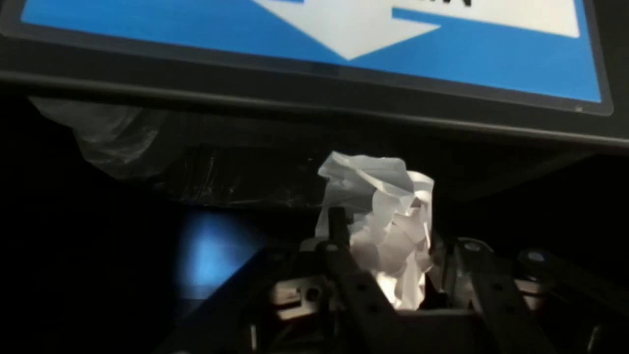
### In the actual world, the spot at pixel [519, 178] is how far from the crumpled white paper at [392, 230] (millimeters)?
about 255 millimeters

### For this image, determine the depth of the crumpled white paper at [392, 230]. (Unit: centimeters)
about 14.8 centimeters

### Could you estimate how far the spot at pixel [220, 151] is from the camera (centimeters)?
about 52.9 centimeters

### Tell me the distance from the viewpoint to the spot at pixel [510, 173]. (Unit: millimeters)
about 346 millimeters

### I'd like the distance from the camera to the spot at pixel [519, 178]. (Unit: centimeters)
about 34.4 centimeters

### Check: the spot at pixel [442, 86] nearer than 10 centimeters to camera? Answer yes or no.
no

